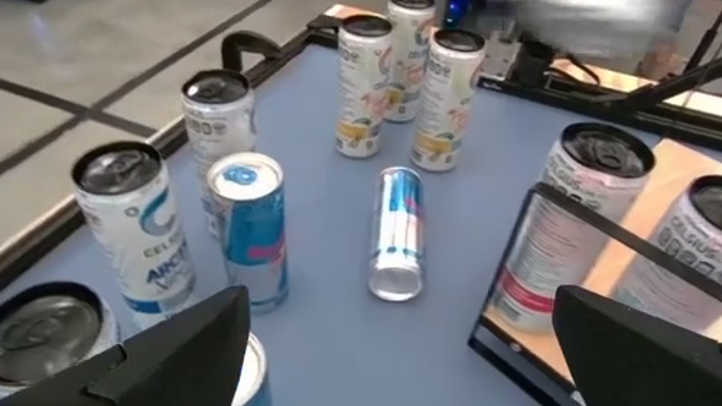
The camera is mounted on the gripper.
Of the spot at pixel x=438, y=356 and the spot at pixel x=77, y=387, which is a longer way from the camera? The spot at pixel x=438, y=356 is further.
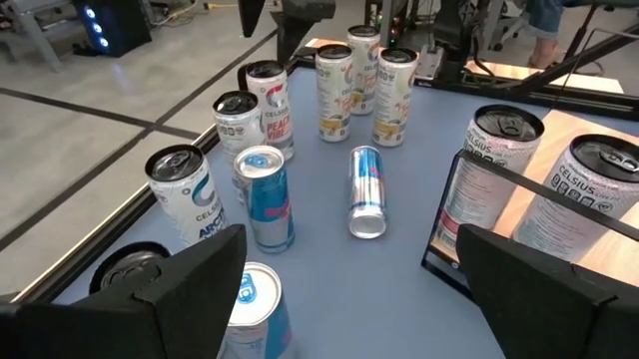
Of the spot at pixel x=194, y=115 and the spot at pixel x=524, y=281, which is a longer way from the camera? The spot at pixel x=194, y=115 is further.
